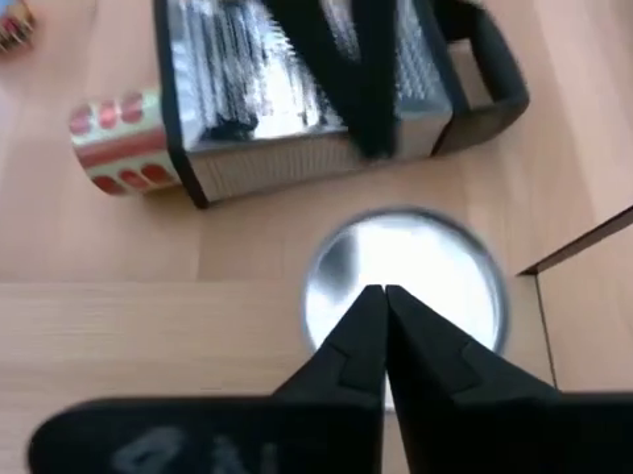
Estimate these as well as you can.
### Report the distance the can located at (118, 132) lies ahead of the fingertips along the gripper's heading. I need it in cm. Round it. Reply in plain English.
15 cm ahead.

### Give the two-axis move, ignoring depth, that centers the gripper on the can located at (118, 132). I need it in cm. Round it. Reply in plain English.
14 cm to the left and 3 cm up, roughly.

